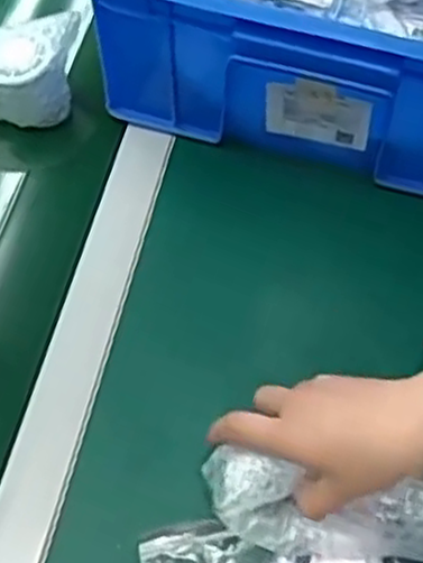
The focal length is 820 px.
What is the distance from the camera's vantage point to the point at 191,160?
684 mm

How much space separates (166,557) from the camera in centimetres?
53.1

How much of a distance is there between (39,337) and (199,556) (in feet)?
1.028

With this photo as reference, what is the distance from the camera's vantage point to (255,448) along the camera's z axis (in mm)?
504

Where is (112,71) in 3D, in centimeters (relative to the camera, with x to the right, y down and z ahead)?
(-7.8, -16.6, 63.1)

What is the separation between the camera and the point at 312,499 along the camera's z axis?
0.492 meters

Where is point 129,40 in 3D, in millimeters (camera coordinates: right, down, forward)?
(-61, -177, 587)

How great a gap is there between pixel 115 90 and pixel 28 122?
78 millimetres

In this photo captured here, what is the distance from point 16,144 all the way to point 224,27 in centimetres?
25.3

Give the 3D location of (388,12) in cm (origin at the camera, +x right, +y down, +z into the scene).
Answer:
(15.2, -22.9, 67.4)

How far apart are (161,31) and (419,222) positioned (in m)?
0.266

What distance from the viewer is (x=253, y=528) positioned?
51.7cm

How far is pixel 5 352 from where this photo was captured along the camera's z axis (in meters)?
0.771

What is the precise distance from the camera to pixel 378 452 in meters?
0.462

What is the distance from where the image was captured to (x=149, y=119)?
0.668 metres

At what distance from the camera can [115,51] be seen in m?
0.602
